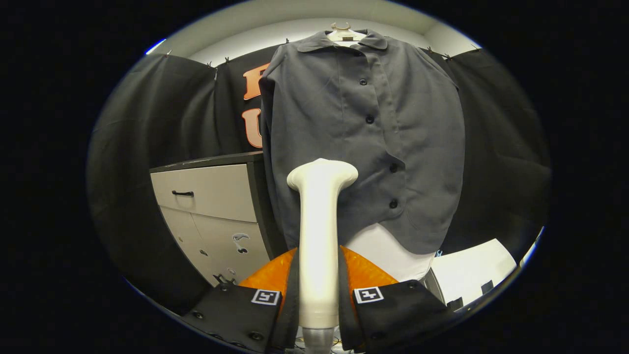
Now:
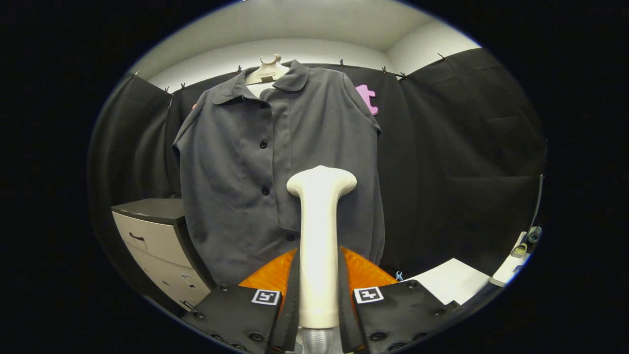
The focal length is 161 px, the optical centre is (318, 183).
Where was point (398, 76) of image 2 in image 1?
[443, 57]
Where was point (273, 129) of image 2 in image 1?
[371, 72]
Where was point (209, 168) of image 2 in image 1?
[303, 100]
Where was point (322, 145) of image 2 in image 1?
[414, 89]
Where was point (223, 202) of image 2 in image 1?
[320, 132]
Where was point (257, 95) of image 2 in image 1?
[348, 47]
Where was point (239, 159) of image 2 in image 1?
[339, 92]
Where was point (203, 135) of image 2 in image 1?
[293, 74]
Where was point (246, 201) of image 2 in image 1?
[347, 128]
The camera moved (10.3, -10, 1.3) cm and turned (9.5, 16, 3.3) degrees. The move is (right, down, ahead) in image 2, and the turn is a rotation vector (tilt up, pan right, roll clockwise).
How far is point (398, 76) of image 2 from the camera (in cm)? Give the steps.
Same point in image 1: (443, 57)
Lens distortion: too large to triangulate
Estimated depth ≈ 99.0 cm
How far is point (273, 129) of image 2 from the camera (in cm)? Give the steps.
Same point in image 1: (371, 72)
Lens distortion: too large to triangulate
Estimated depth ≈ 28.3 cm
